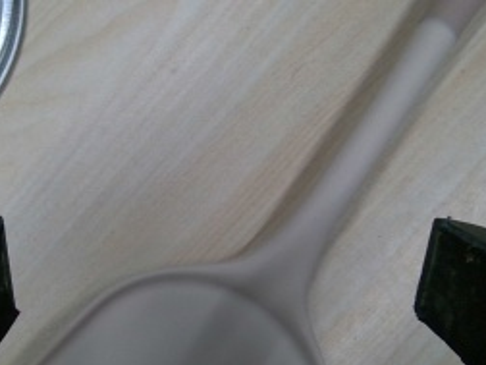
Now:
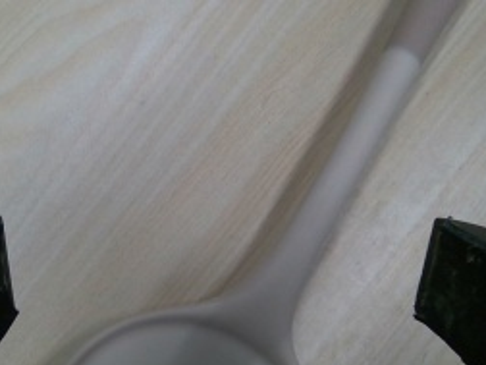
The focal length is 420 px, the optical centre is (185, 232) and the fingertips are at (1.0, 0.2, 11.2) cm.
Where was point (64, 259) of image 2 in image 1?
[90, 216]
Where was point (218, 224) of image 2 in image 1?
[241, 190]
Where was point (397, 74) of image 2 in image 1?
[432, 47]
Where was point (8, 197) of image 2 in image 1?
[41, 155]
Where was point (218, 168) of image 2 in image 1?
[244, 137]
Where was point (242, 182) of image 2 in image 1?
[266, 151]
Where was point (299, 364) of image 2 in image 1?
[314, 331]
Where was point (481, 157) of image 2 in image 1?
out of view
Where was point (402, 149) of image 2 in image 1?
[432, 126]
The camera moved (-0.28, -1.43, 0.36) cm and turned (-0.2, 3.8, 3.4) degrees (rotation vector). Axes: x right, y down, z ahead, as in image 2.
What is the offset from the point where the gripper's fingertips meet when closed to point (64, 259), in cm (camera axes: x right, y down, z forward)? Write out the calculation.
Match in image 1: (90, 216)
Lens distortion: small
Without the rotation = (90, 216) rotated by (0.2, -3.8, -3.4) degrees = (59, 221)
Disparity in y = 221 - 259 = -38 px
Pixels from centre = 221 - 232 = -11 px
Depth = (focal length * move down - pixels from centre * move ahead) / disparity = (420 * (-1.43) - (-11) * 0.36) / (-38) = (-600.6 - (-3.96)) / (-38) = -596.64 / (-38) = 15.7 cm
Right of the camera = (x - centre x) * depth / focal length = (64 - 185) * 15.7 / 420 = -4.5 cm
Down from the camera = (y - centre y) * depth / focal length = (259 - 232) * 15.7 / 420 = 1.0 cm
Offset = (right, down, depth) - fingertips = (-4.5, 1.0, 15.7) - (1.0, 0.2, 11.2) = (-5.5, 0.8, 4.5) cm
Between the fingers? no
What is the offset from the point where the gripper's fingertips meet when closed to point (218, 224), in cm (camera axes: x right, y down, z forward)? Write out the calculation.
Match in image 1: (241, 190)
Lens distortion: small
Without the rotation = (241, 190) rotated by (0.2, -3.8, -3.4) degrees = (210, 186)
Disparity in y = 186 - 224 = -38 px
Pixels from centre = 186 - 232 = -46 px
Depth = (focal length * move down - pixels from centre * move ahead) / disparity = (420 * (-1.43) - (-46) * 0.36) / (-38) = (-600.6 - (-16.56)) / (-38) = -584.04 / (-38) = 15.4 cm
Right of the camera = (x - centre x) * depth / focal length = (218 - 185) * 15.4 / 420 = 1.2 cm
Down from the camera = (y - centre y) * depth / focal length = (224 - 232) * 15.4 / 420 = -0.3 cm
Offset = (right, down, depth) - fingertips = (1.2, -0.3, 15.4) - (1.0, 0.2, 11.2) = (0.2, -0.5, 4.2) cm
Between the fingers? no
